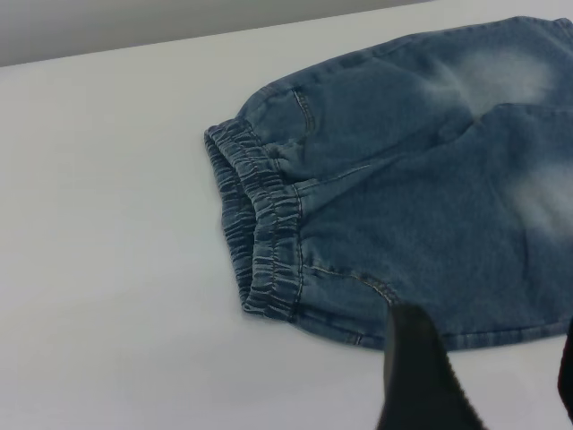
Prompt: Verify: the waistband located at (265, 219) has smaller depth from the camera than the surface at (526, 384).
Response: no

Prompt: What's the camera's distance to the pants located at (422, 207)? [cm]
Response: ~52.6 cm

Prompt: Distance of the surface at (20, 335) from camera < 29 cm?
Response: no

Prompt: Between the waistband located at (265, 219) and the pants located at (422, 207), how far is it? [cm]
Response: ~15.1 cm

